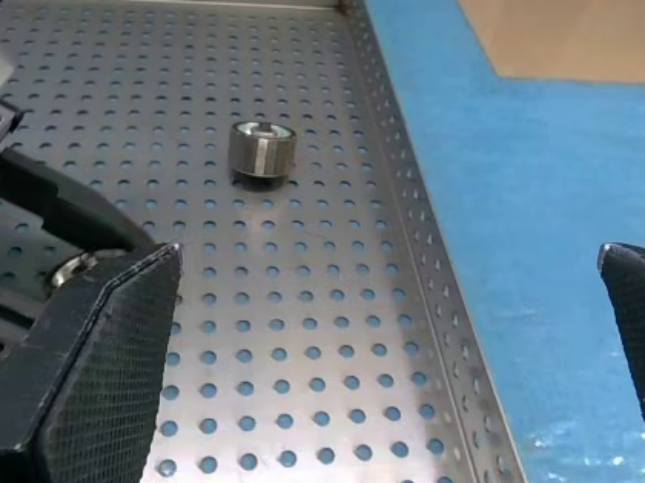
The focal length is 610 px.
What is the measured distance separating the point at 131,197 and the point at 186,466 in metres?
0.143

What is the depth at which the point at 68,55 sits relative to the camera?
38.5 cm

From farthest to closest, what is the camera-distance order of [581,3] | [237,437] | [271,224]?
[581,3], [271,224], [237,437]

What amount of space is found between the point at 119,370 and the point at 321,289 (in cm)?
21.7

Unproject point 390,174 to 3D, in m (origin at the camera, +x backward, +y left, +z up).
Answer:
(-0.345, -0.039, 0.039)

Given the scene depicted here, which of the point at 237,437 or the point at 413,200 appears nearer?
the point at 237,437

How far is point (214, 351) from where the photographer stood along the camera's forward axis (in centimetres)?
26.3

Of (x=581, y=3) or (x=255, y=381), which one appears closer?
(x=255, y=381)

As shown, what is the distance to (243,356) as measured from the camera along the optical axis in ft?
0.868

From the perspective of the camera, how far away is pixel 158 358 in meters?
0.092

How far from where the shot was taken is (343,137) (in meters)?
0.364

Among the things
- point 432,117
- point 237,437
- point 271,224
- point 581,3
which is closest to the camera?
point 237,437

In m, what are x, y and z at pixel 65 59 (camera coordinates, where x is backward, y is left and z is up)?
(-0.382, 0.166, 0.118)

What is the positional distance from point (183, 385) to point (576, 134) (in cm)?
29.5

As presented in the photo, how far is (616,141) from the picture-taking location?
1.295 feet

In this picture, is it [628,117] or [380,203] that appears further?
[628,117]

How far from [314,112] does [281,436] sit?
0.207 m

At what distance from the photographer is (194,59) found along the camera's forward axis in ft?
1.315

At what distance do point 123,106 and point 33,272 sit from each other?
0.127m

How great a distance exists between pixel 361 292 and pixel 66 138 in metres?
0.185

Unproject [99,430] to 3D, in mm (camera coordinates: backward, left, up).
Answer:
(-70, 25, -21)

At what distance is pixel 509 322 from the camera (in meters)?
0.288

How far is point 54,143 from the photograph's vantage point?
33.1cm
